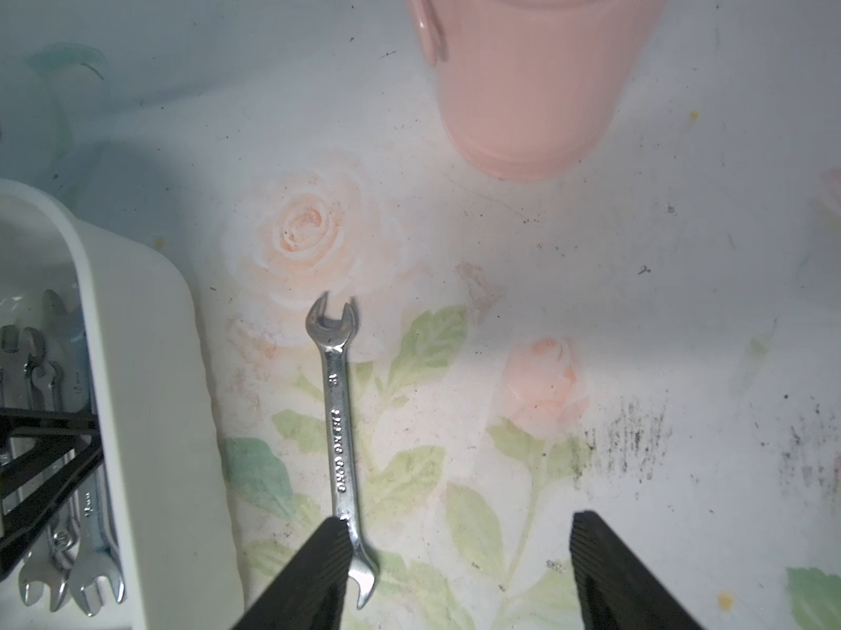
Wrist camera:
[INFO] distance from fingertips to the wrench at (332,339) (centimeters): 12
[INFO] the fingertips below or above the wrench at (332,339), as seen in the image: below
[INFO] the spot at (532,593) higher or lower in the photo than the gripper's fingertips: lower
